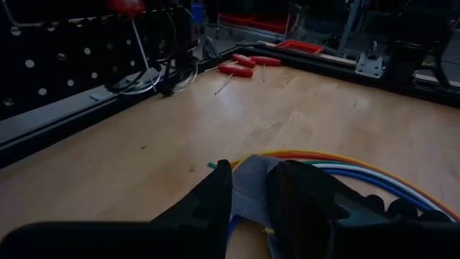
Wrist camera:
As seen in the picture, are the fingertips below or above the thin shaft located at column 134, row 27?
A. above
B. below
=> B
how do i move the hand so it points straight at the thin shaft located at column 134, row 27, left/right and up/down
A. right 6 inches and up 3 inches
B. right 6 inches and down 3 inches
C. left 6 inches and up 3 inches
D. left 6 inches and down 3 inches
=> C
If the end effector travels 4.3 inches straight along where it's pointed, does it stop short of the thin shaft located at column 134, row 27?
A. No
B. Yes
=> B
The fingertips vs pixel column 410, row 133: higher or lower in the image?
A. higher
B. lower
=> B
